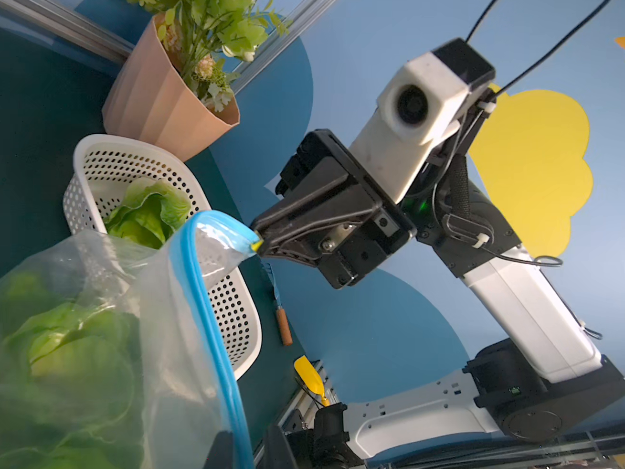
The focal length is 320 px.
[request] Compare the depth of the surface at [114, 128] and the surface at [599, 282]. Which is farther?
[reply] the surface at [599, 282]
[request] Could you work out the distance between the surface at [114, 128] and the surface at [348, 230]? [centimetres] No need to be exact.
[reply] about 46 cm
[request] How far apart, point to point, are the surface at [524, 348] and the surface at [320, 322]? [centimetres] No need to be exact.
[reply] about 53 cm
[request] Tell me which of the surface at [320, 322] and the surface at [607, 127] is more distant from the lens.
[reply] the surface at [320, 322]
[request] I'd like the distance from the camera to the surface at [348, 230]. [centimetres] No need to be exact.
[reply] about 23 cm
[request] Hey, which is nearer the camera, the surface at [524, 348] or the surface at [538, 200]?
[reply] the surface at [524, 348]
